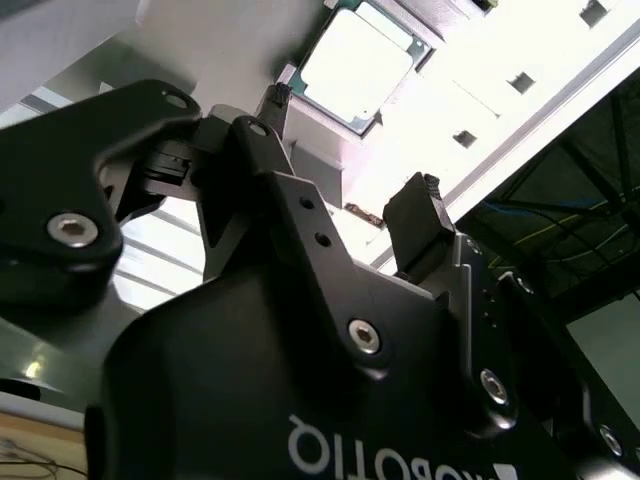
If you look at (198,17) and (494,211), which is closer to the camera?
(198,17)

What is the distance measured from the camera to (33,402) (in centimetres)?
86.3

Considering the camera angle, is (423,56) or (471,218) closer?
(423,56)

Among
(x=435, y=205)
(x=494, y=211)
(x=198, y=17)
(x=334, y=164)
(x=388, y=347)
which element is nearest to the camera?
(x=388, y=347)

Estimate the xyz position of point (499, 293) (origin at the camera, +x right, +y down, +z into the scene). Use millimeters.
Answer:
(50, 15, 108)

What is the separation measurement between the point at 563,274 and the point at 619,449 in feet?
5.387

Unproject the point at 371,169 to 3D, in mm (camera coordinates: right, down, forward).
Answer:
(33, -43, 247)

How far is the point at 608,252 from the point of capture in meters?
1.415

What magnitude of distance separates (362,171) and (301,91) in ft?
0.227

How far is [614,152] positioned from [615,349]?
1.788ft

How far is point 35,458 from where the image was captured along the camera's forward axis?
92.8cm

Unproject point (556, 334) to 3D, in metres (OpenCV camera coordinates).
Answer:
(0.064, 0.026, 0.106)

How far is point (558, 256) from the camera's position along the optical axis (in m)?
1.423

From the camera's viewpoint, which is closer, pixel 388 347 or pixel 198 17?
pixel 388 347

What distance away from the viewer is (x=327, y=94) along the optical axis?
19.7 cm

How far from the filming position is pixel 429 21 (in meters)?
0.180

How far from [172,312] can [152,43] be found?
17.3 centimetres

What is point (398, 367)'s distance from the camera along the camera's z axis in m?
0.077

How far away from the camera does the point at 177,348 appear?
6.0 cm

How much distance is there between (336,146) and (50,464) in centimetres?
114.9

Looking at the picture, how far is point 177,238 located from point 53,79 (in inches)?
4.75

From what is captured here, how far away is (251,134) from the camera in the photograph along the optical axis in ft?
0.361

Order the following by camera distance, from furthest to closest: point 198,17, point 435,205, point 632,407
1. point 632,407
2. point 198,17
3. point 435,205
